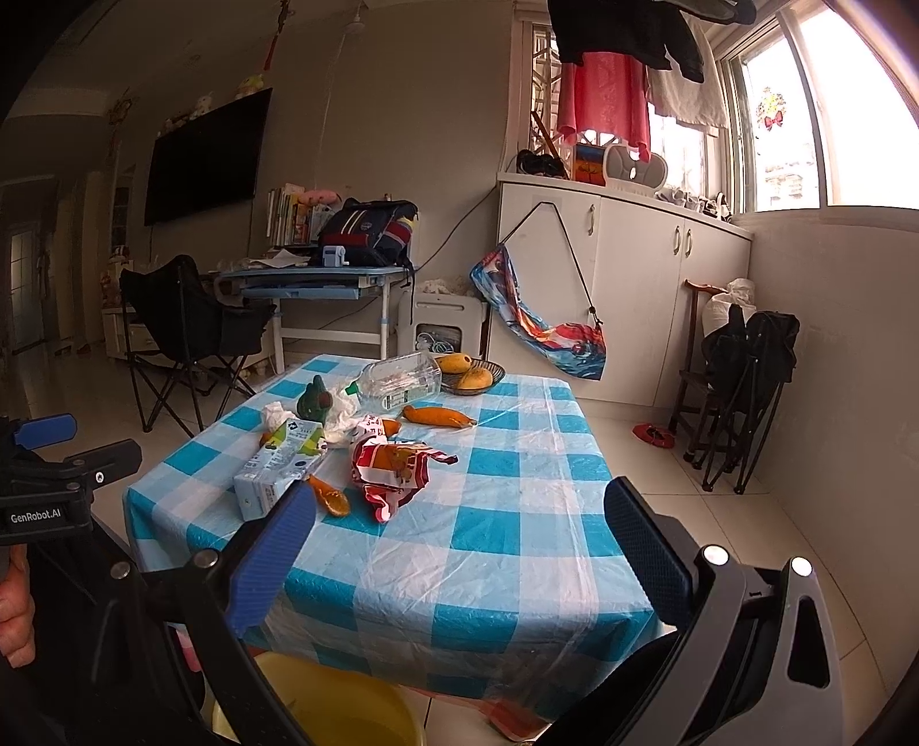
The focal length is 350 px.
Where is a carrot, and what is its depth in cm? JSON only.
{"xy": [440, 416], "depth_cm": 44.6}
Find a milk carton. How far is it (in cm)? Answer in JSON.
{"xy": [282, 468], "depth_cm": 26.6}
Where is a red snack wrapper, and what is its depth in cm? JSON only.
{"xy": [391, 465], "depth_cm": 30.1}
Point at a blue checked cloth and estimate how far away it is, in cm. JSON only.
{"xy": [517, 546], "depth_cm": 25.8}
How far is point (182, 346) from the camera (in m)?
0.886
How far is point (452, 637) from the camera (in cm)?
19.8
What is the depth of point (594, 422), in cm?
148.8
